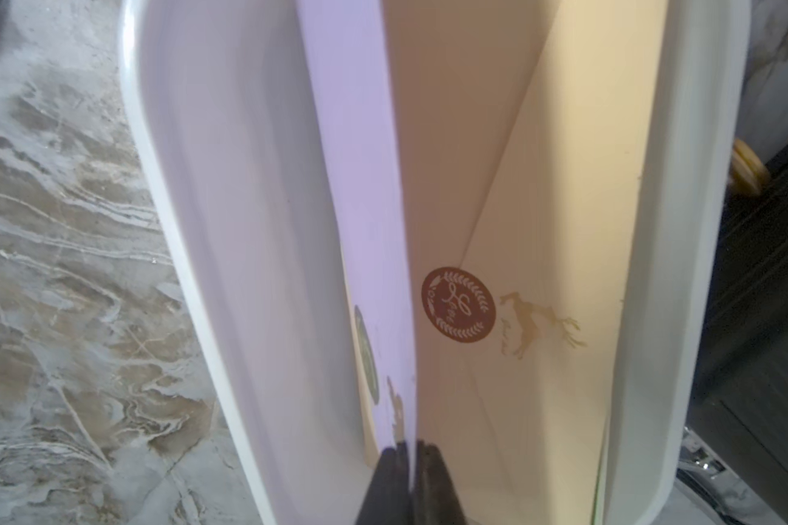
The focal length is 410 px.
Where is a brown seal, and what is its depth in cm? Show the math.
Location: (454, 295)
Endpoints: (428, 274), (488, 334)
Span in the image = √((488 − 428)² + (334 − 274)²) = 85 px
Physical span ≈ 2.8 cm
Distance from the camera = focal length × physical span ÷ span in the image = 410 × 2.8 ÷ 85 = 13.5 cm
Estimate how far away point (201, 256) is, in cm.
12.5
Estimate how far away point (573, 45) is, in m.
0.105
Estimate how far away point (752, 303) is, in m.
0.150
